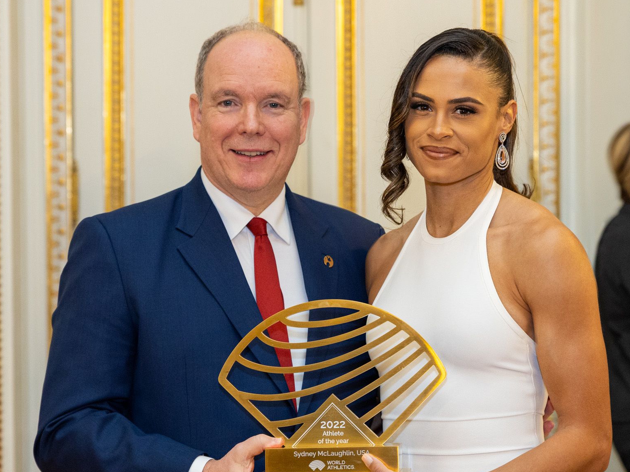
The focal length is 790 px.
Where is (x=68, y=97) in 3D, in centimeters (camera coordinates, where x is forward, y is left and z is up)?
(302, 94, 53)

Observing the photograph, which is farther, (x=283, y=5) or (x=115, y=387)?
(x=283, y=5)

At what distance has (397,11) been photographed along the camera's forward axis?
3.16 metres

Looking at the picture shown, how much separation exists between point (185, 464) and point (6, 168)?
1658 mm

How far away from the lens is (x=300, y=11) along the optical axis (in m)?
3.17

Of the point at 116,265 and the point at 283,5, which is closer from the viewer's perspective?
the point at 116,265

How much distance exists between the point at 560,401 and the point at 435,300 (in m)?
0.33

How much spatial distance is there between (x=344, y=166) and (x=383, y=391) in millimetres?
1526

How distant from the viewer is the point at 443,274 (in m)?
1.73

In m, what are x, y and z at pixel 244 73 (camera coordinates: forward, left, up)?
(1.89, 0.17, 0.39)

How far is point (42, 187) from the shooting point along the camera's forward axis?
3.02 meters

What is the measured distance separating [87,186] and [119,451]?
162cm

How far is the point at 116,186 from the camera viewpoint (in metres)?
3.06

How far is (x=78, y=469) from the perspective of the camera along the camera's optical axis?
1.68m

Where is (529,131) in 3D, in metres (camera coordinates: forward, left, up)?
(3.22, -0.88, 0.43)

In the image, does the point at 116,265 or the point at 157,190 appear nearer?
the point at 116,265

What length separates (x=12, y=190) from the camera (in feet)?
9.42

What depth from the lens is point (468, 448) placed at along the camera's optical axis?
1650 mm

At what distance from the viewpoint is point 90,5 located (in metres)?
3.05

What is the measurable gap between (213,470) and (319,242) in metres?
0.64

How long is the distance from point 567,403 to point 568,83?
1.98 metres
